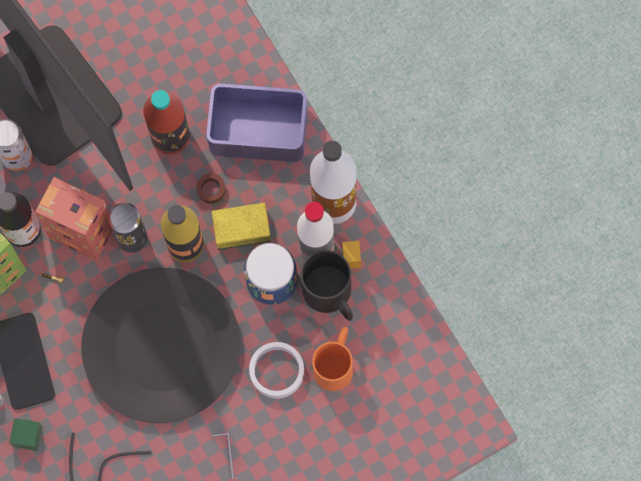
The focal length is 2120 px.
The camera is separated from the jar at 271,273 by 3.53 m.
In camera coordinates, the bin at 257,123 has a depth of 3.70 m.
The segment joining the bin at 257,123 and the block at 26,434 has a length of 0.67 m.
The distance between the lens and the monitor at 43,103 is 3.65 m.
